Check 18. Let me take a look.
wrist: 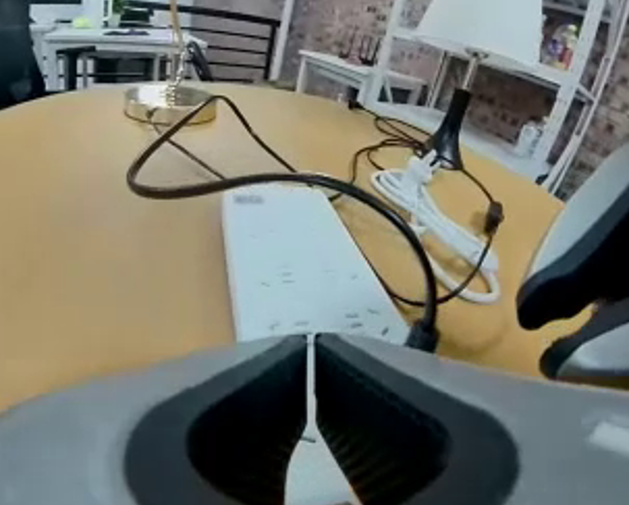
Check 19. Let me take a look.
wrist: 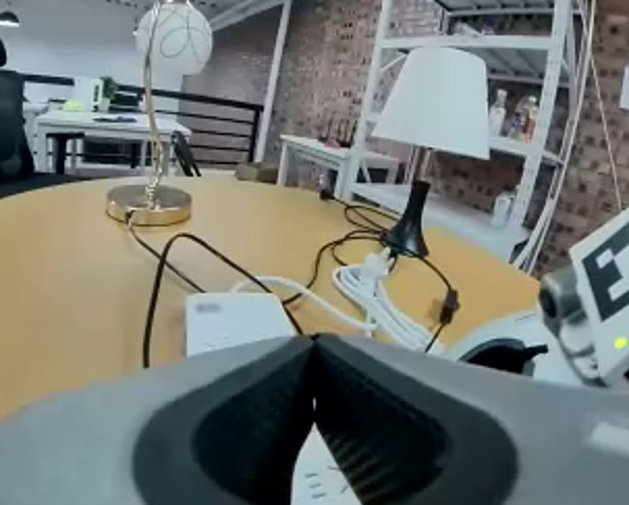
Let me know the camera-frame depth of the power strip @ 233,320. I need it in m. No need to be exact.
0.3
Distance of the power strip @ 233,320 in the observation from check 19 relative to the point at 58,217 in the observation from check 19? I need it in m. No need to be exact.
0.4
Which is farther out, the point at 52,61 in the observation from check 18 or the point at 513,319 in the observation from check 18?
point at 52,61 in the observation from check 18
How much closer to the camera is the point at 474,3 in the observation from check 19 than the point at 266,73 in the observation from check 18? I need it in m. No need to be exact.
1.9
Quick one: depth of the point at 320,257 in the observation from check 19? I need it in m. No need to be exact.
0.5
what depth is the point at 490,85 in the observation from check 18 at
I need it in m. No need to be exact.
1.6
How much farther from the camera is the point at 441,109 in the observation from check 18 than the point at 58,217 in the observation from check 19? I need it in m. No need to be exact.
1.5
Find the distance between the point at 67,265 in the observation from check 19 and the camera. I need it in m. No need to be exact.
0.3
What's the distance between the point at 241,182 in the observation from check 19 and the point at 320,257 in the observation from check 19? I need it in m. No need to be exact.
0.4
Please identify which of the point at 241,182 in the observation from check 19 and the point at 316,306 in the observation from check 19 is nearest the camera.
point at 316,306 in the observation from check 19
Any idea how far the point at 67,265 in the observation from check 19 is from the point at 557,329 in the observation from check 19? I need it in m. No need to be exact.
0.5
